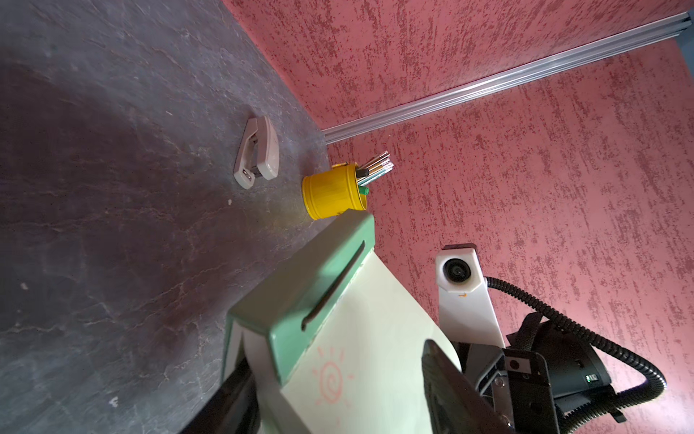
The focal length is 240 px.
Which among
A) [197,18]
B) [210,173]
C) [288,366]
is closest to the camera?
[288,366]

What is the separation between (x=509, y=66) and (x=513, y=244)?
1.493 feet

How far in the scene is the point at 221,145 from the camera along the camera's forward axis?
11.39 inches

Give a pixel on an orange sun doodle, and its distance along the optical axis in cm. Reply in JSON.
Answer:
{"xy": [330, 383], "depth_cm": 8.8}

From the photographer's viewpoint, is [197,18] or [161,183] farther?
[197,18]

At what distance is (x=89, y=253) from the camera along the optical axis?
15.1 centimetres

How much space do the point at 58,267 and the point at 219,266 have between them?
12.0 centimetres

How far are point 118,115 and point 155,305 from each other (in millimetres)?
137

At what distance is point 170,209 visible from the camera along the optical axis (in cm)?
21.0

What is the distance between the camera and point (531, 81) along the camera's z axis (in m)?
0.69

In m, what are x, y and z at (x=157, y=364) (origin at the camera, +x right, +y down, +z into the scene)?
(-0.135, 0.101, 0.176)

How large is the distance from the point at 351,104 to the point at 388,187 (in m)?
0.25

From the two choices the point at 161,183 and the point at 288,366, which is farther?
the point at 161,183

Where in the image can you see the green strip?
(312, 286)

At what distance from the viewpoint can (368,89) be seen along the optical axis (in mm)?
644

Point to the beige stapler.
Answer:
(256, 153)

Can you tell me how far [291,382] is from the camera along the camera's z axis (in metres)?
0.08

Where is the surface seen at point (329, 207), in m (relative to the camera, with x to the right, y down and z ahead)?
(-0.030, -0.016, 0.498)

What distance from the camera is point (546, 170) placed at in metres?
0.66

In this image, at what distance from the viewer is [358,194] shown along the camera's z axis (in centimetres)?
47.7
